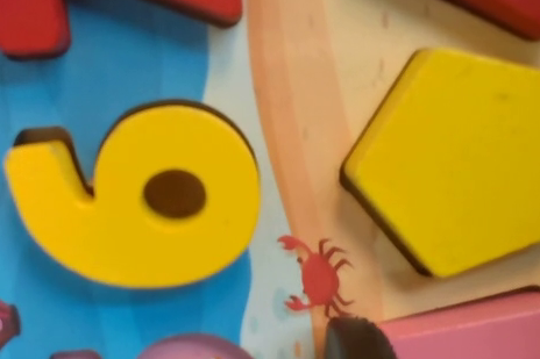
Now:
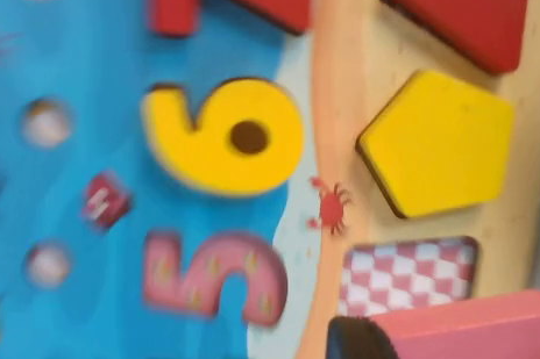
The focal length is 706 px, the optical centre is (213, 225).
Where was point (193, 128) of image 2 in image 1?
[88, 194]
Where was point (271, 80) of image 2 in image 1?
[196, 102]
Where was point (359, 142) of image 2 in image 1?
[344, 173]
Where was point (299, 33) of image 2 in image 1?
[227, 22]
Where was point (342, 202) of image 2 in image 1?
[335, 266]
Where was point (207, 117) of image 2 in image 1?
[107, 175]
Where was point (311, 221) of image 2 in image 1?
[292, 301]
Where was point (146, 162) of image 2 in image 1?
[28, 253]
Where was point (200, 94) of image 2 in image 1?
[91, 140]
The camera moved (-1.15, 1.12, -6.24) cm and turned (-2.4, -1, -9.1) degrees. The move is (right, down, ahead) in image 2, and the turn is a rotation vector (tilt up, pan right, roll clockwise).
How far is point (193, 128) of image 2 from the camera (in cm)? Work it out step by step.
Same point in image 1: (88, 194)
Lens distortion: small
Without the rotation = (88, 194) rotated by (2.4, 1, 9.1) degrees = (109, 146)
Parallax in x = 109 - 193 = -84 px
Pixels from centre = 109 - 213 = -104 px
Depth = (focal length · move right - pixels from centre · move ahead) / parallax = (706 · (-1.15) - (-104) · (-6.24)) / (-84) = (-811.9 - 648.96) / (-84) = -1460.86 / (-84) = 17.4 cm
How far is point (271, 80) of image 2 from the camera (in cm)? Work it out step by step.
Same point in image 1: (196, 102)
Lens distortion: small
Without the rotation = (196, 102) rotated by (2.4, 1, 9.1) degrees = (230, 71)
Parallax in x = 230 - 271 = -41 px
Pixels from centre = 230 - 213 = 17 px
Depth = (focal length · move right - pixels from centre · move ahead) / parallax = (706 · (-1.15) - 17 · (-6.24)) / (-41) = (-811.9 - (-106.08)) / (-41) = -705.82 / (-41) = 17.2 cm
